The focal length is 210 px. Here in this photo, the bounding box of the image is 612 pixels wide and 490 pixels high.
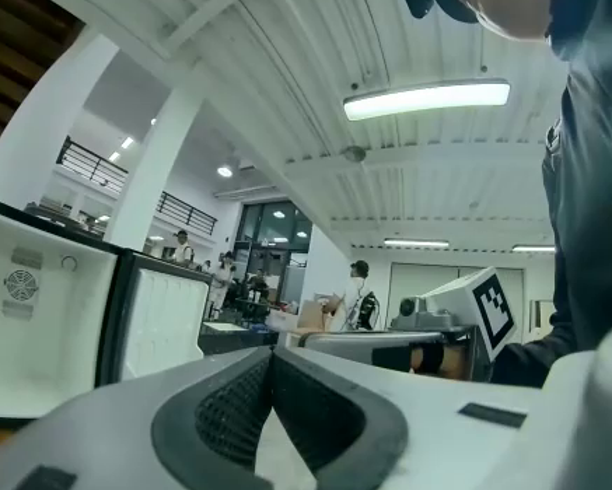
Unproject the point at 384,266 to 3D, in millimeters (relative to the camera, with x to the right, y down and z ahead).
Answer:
(1678, 458, 4490)

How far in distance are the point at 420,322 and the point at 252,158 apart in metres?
2.48

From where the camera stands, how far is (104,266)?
365mm

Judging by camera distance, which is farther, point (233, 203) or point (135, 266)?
point (233, 203)

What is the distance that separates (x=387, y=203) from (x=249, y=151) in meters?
2.28

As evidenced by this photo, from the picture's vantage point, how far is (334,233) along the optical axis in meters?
4.28

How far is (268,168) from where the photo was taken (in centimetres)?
245.7

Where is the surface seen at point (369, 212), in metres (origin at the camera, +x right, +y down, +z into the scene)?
(1.112, -0.573, 3.709)

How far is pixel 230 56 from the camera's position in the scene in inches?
51.89

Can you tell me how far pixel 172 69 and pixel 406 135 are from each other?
7.261 feet

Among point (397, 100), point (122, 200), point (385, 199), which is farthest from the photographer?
point (385, 199)

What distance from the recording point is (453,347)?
0.15 meters

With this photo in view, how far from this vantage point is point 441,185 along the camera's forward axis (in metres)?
2.68

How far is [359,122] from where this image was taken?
6.398 feet

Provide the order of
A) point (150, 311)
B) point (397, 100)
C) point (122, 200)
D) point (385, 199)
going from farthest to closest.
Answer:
point (385, 199)
point (397, 100)
point (122, 200)
point (150, 311)

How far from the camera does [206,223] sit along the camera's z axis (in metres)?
5.17

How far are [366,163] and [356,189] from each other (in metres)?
0.86

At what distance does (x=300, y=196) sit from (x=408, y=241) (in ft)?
7.42

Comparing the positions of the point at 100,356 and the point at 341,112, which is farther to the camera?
the point at 341,112

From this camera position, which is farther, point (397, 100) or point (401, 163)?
point (401, 163)

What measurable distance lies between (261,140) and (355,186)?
1.52 metres

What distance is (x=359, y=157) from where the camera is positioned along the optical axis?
182.5 centimetres

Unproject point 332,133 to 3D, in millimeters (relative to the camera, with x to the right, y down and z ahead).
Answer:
(313, -1192, 2148)
